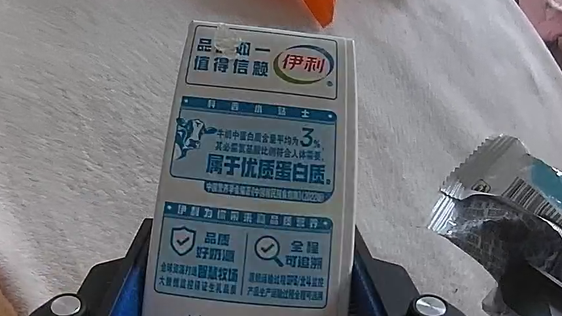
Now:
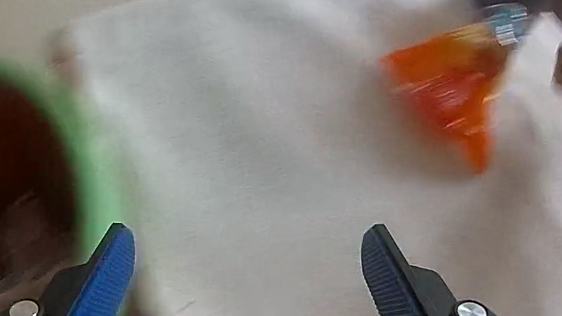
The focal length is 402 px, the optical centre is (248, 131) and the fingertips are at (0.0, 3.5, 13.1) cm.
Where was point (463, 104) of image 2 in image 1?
out of view
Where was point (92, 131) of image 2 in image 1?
out of view
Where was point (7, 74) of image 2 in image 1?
out of view
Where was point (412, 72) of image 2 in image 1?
out of view
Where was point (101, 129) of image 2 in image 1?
out of view
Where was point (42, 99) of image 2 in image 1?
out of view
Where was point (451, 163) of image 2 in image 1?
[285, 14]
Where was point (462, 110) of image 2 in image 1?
out of view
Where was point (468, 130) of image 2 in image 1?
out of view
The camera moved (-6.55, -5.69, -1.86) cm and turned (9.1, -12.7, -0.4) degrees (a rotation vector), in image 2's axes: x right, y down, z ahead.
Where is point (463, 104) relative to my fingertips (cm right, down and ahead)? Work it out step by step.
In image 1: out of view, so can't triangulate
Depth ≈ 25.4 cm
Right of the camera ≈ 15.2 cm
Down from the camera ≈ -1.9 cm
Offset = (right, down, depth) − fingertips = (15.2, -1.9, 25.4) − (0.0, 3.5, 13.1) = (15.2, -5.4, 12.3) cm
Would the fingertips close on that exact spot? no
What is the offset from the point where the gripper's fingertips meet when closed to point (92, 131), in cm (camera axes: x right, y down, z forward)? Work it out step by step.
In image 1: out of view, so can't triangulate
Depth ≈ 20.9 cm
Right of the camera ≈ -8.5 cm
Down from the camera ≈ 0.0 cm
Offset = (right, down, depth) − fingertips = (-8.5, 0.0, 20.9) − (0.0, 3.5, 13.1) = (-8.5, -3.5, 7.8) cm
Would the fingertips close on that exact spot? no
